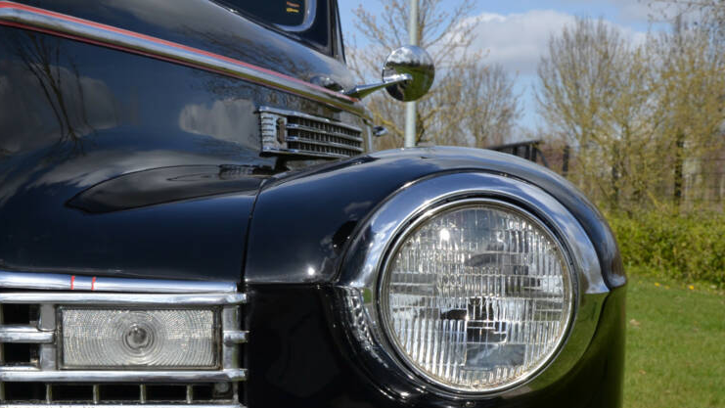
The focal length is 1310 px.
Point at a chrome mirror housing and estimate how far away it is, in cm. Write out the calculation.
Location: (401, 75)
Endpoints: (347, 95), (432, 62)
Apparent size = √((432 - 347)² + (95 - 62)²) = 91 px
Actual size ≈ 15.7 cm
Depth = focal length · actual size / apparent size = 1310 · 15.7 / 91 = 226.0 cm
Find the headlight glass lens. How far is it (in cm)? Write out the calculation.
Location: (477, 297)
Endpoints: (385, 327), (569, 268)
Apparent size = √((569 - 385)² + (327 - 268)²) = 193 px
Actual size ≈ 17.1 cm
Depth = focal length · actual size / apparent size = 1310 · 17.1 / 193 = 116.1 cm
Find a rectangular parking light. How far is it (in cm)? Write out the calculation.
Location: (139, 339)
Endpoints: (59, 337), (219, 339)
Apparent size = √((219 - 59)² + (339 - 337)²) = 160 px
Actual size ≈ 14.3 cm
Depth = focal length · actual size / apparent size = 1310 · 14.3 / 160 = 117.1 cm
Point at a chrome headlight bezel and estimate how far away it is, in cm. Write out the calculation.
Location: (416, 213)
Endpoints: (341, 294), (598, 262)
Apparent size = √((598 - 341)² + (294 - 262)²) = 259 px
Actual size ≈ 22.8 cm
Depth = focal length · actual size / apparent size = 1310 · 22.8 / 259 = 115.3 cm
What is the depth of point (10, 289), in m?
1.158
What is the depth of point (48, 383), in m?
1.165
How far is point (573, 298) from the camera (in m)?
1.162
